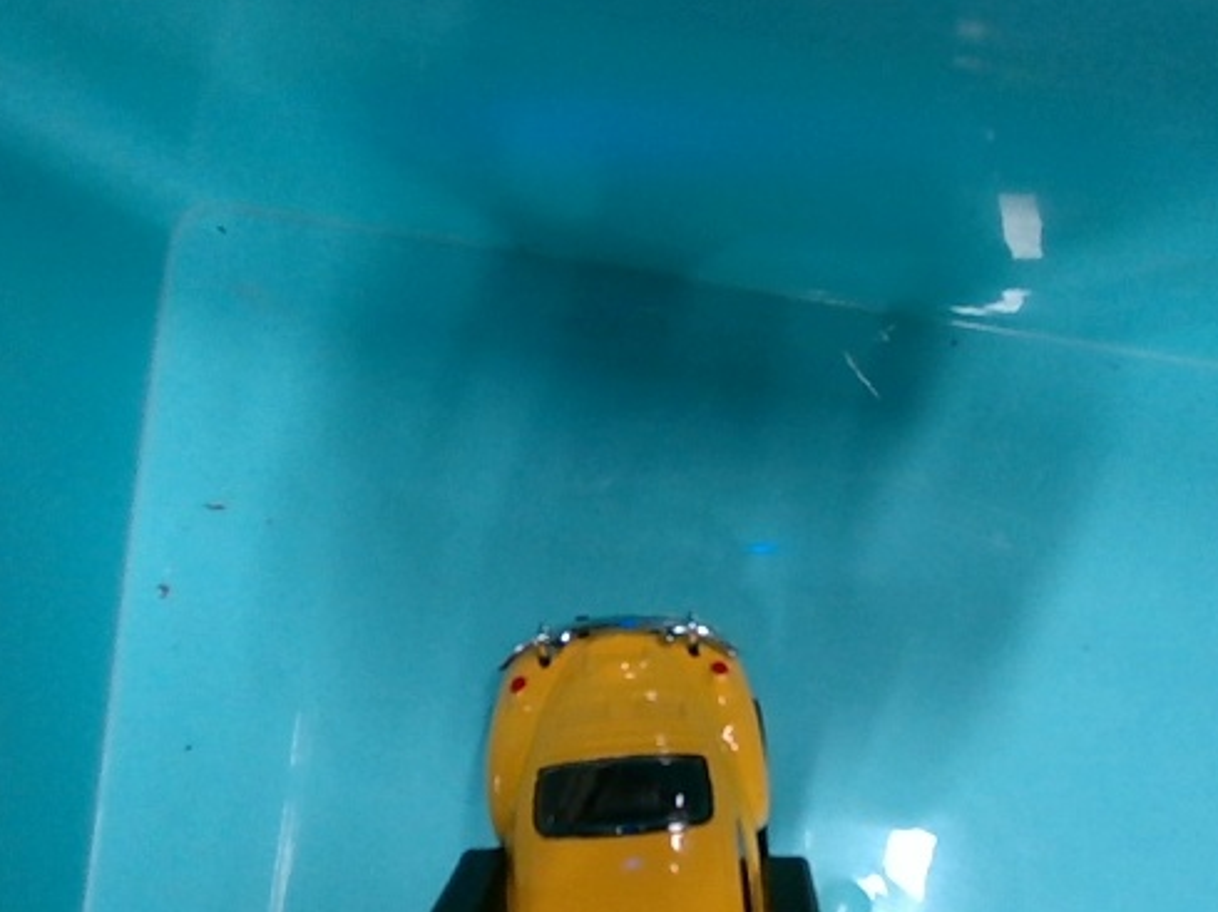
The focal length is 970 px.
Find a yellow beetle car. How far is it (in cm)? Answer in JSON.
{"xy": [630, 791], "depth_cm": 13.3}
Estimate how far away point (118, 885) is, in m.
0.193
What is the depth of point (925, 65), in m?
0.094
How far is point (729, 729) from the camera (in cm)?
14.5
